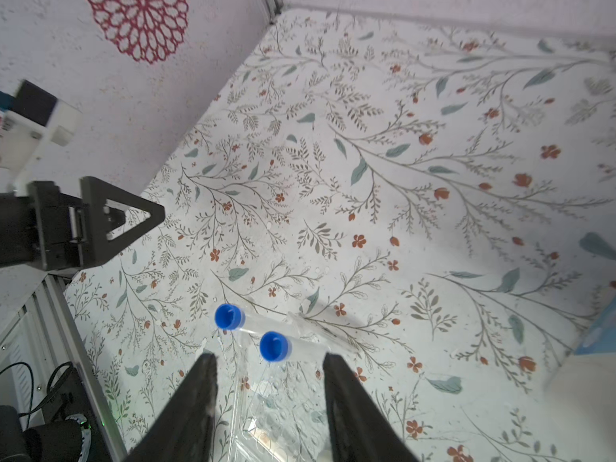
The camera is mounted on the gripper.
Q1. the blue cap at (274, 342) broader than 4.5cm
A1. no

